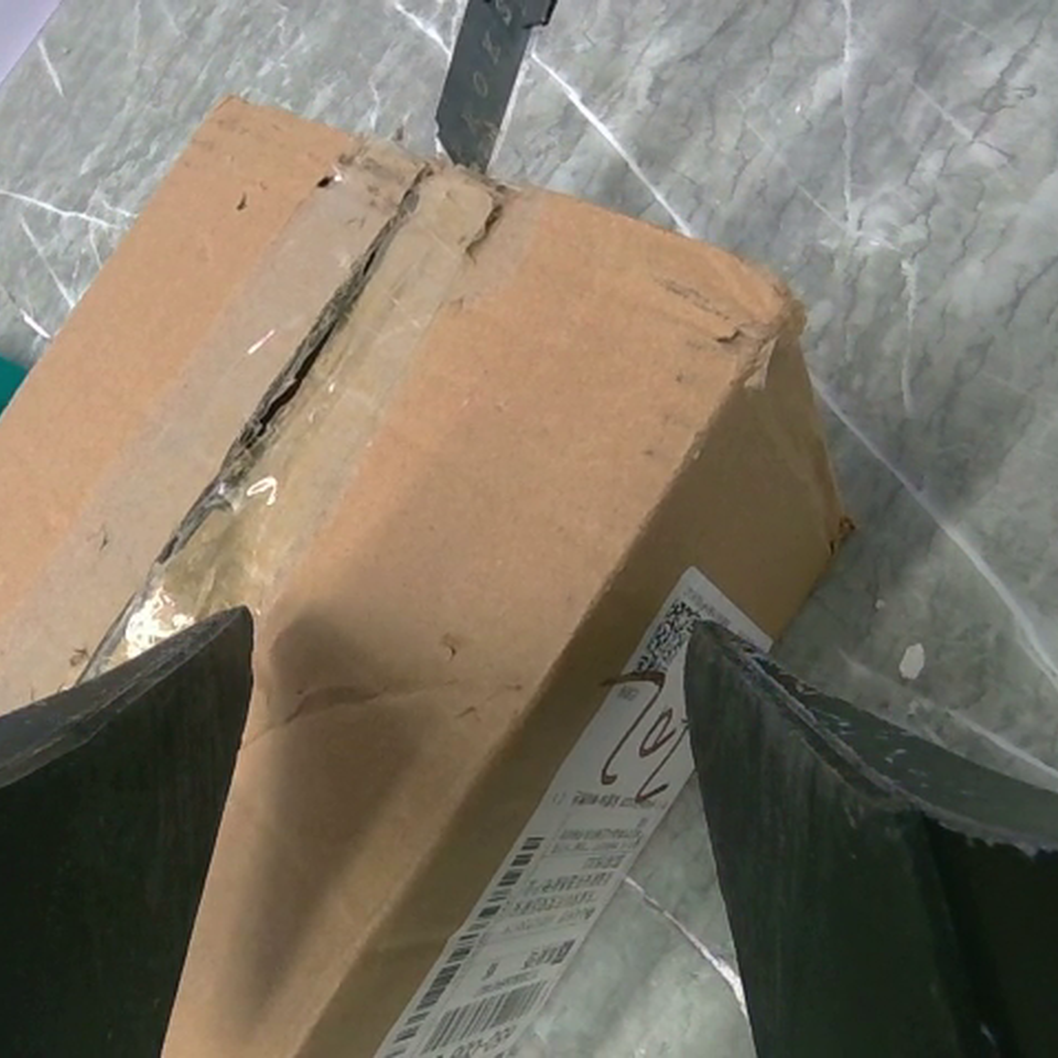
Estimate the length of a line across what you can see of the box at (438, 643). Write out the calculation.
Real size ~ 18.1 cm
Opposite edges: (33, 370), (665, 797)
Size in pixels = sqrt((665 - 33)**2 + (797 - 370)**2) = 763 px
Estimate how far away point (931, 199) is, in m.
0.236
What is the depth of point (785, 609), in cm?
20.7
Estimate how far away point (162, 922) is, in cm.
11.1
